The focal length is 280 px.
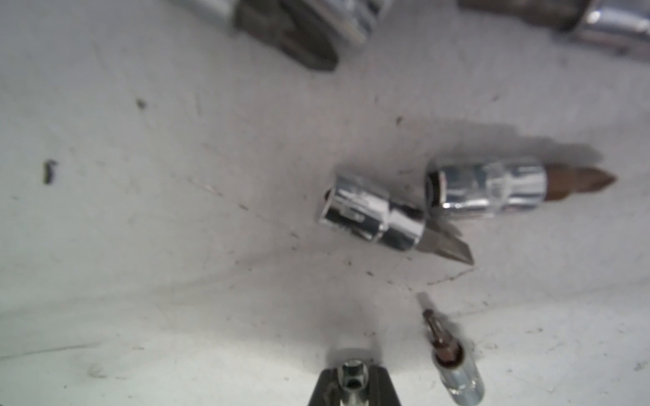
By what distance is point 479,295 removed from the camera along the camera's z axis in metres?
0.074

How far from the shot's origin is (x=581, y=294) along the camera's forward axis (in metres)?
0.072

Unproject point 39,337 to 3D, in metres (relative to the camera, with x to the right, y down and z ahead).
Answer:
(-0.090, 0.040, 0.091)

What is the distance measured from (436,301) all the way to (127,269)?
8.3 centimetres

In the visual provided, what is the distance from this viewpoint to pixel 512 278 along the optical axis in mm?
71

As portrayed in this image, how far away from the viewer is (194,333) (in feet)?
0.287

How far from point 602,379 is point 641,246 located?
2.43 inches

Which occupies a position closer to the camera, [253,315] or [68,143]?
[68,143]

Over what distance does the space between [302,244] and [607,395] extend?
132 millimetres

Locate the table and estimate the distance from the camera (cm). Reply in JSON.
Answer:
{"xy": [107, 228], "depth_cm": 6.8}

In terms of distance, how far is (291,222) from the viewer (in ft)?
0.214

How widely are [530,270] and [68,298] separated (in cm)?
12.6

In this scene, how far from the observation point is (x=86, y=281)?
7.7 cm

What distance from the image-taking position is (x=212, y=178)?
0.060 meters

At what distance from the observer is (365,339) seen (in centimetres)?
8.5

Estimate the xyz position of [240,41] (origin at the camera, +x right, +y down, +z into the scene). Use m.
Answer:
(-0.014, -0.025, 0.048)

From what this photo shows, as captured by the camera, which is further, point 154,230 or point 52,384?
point 52,384

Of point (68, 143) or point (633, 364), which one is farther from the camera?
point (633, 364)
